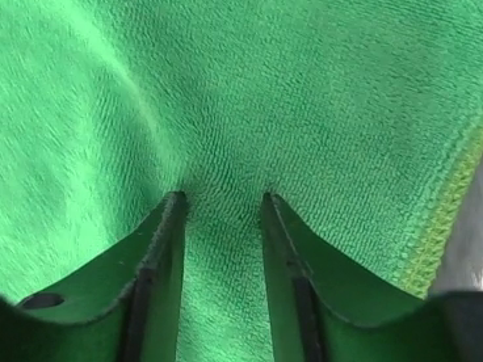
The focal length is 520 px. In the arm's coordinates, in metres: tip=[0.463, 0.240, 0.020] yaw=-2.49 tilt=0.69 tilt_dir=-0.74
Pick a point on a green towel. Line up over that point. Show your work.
Green towel: at (37, 55)
Going straight down, the gripper lands at: (222, 206)
Error right in the image ≈ -0.054 m
Error up in the image ≈ 0.043 m
Image right, in the arm's axes = (cos(yaw), sin(yaw)) = (cos(-2.49), sin(-2.49)) = (-0.795, -0.606)
Image up, in the arm's axes = (-sin(yaw), cos(yaw)) = (0.606, -0.795)
Move = error right * image right + error up * image up = -0.054 * (-0.795, -0.606) + 0.043 * (0.606, -0.795) = (0.069, -0.001) m
Goal = tip + move = (0.463, 0.240) + (0.069, -0.001) = (0.532, 0.239) m
Distance to move = sqrt(0.069^2 + (-0.001)^2) = 0.069 m
Lined up already (within 0.02 m)? 0.069 >= 0.02, so no
